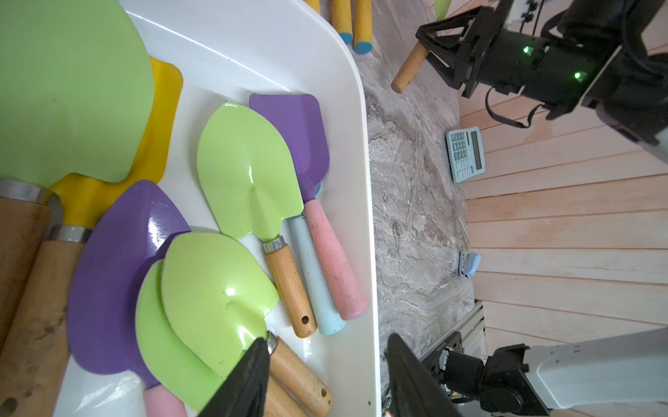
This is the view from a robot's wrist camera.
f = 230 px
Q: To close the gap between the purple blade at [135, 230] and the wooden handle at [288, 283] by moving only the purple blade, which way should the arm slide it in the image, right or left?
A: right
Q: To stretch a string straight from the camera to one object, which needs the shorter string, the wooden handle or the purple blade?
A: the purple blade
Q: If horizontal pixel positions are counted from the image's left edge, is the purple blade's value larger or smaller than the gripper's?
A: smaller
